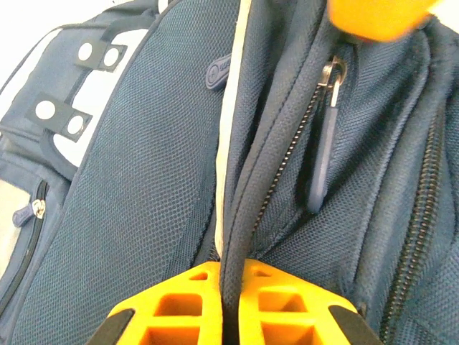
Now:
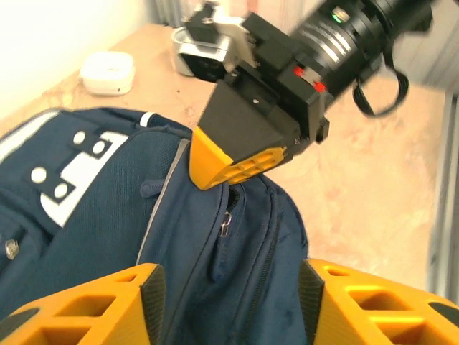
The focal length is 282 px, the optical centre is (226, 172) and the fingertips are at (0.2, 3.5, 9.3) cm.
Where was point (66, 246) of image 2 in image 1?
[86, 192]
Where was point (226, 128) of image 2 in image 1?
out of view
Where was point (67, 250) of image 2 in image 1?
[88, 197]
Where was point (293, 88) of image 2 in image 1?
out of view
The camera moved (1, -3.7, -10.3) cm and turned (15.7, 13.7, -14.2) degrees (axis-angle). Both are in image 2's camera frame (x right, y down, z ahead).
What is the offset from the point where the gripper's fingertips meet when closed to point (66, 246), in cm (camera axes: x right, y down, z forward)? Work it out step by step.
In image 1: (86, 192)
Lens distortion: small
With the camera's turn undone = (86, 192) rotated by (-15.7, -13.7, 14.2) degrees = (-32, 230)
Shift in x = -32 - 66 = -98 px
Pixels from centre = -32 - 226 = -258 px
Depth = (focal length * move right - pixels from centre * move ahead) / shift = (282 * 1 - (-258) * (-10.3)) / (-98) = (282 - 2657.4) / (-98) = -2375.4 / (-98) = 24.2 cm
Right of the camera ≈ -13.9 cm
Down from the camera ≈ 6.5 cm
Offset = (right, down, depth) - fingertips = (-13.9, 6.5, 24.2) - (0.2, 3.5, 9.3) = (-14.1, 3.0, 14.9) cm
Between the fingers? no
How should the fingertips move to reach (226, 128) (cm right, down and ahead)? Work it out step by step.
In image 1: out of view, so can't triangulate
Estimated depth ≈ 16.0 cm
Right of the camera = (x - centre x) * depth / focal length = (226 - 226) * 16.0 / 282 = 0.0 cm
Down from the camera = (y - centre y) * depth / focal length = (128 - 172) * 16.0 / 282 = -2.5 cm
Offset = (right, down, depth) - fingertips = (0.0, -2.5, 16.0) - (0.2, 3.5, 9.3) = (-0.2, -6.0, 6.7) cm
Between the fingers? no
